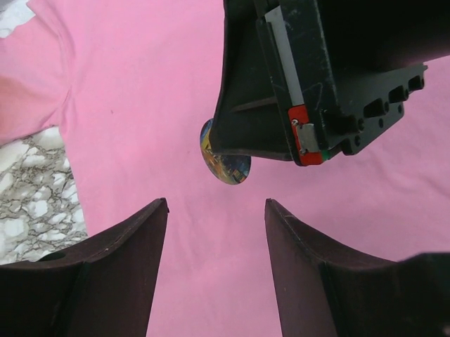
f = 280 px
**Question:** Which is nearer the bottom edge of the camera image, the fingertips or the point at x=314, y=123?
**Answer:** The fingertips

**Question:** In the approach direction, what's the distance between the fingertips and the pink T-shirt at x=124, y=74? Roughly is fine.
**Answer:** 25 centimetres

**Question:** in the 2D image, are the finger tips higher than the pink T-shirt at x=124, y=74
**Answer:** No

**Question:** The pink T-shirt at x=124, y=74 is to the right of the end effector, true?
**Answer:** No

